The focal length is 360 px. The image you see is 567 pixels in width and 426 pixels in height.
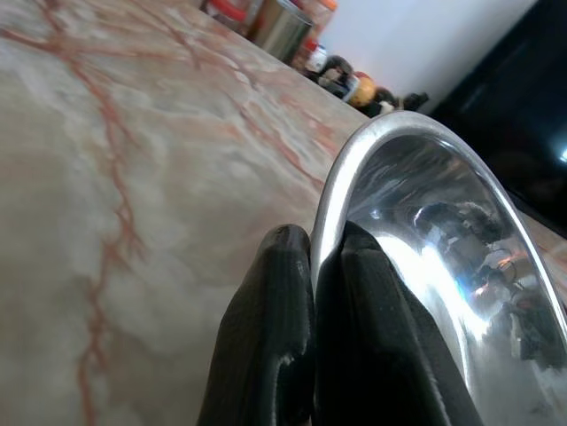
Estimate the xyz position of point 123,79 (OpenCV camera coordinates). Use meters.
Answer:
(-0.133, -0.110, 0.292)

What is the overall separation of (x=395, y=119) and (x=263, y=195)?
0.560 feet

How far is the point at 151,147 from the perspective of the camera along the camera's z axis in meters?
0.25

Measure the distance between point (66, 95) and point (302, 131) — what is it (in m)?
0.25

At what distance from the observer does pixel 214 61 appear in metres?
0.43

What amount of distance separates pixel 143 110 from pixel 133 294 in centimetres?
16.4

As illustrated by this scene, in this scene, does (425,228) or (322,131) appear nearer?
(425,228)

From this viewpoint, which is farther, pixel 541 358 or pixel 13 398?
pixel 541 358

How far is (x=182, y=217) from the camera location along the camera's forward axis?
21.9 cm

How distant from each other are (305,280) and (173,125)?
0.25 meters

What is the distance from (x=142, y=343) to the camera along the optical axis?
15.4 cm

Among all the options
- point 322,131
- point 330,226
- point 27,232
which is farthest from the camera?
point 322,131

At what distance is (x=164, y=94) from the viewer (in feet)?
1.01

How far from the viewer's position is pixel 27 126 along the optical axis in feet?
0.67

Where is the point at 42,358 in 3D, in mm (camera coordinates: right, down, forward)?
(-89, 53, 131)

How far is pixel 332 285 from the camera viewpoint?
7.7 centimetres

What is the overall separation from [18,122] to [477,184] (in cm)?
24.7

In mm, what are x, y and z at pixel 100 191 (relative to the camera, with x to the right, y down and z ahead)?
(-104, -13, 200)

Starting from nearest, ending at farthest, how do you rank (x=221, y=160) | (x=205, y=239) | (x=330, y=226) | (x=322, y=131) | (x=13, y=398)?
(x=330, y=226) < (x=13, y=398) < (x=205, y=239) < (x=221, y=160) < (x=322, y=131)

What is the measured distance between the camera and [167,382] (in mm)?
148

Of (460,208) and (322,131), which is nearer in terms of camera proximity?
(460,208)

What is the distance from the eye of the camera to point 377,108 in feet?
4.03

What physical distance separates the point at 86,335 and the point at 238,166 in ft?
0.58
